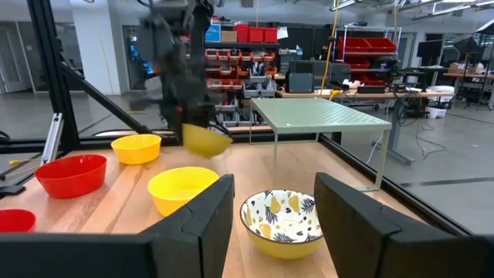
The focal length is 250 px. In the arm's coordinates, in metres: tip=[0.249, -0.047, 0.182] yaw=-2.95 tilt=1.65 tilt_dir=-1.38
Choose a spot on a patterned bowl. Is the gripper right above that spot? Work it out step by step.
Patterned bowl: pixel (282, 220)
Spot straight below the gripper: below the picture
Offset right in the picture ~ 0.041 m
Offset up in the picture ~ 0.222 m
Picture right, in the arm's axes = (cos(yaw), sin(yaw)) = (cos(-2.95), sin(-2.95)) = (-0.982, -0.190)
Picture up, in the arm's axes = (-sin(yaw), cos(yaw)) = (0.190, -0.982)
Move = offset right * picture right + offset up * picture up = 0.041 * (-0.982, -0.190) + 0.222 * (0.190, -0.982) = (0.002, -0.226) m
New position = tip + move = (0.249, -0.047) + (0.002, -0.226) = (0.251, -0.273) m
Distance to move = sqrt(0.002**2 + (-0.226)**2) = 0.226 m
Lined up (within 0.02 m)? 0.226 >= 0.02, so no
